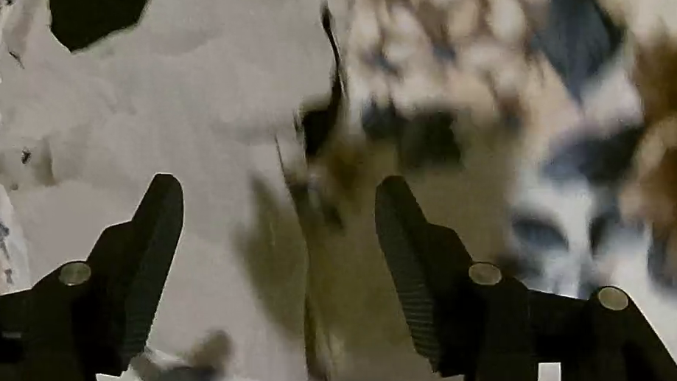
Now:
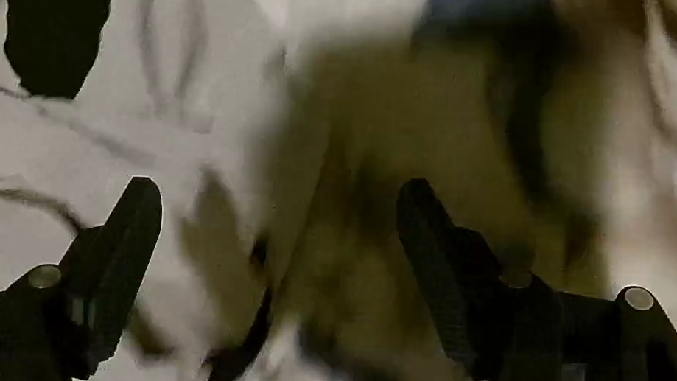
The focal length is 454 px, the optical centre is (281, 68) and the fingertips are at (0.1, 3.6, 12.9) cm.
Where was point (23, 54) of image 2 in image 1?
[75, 20]
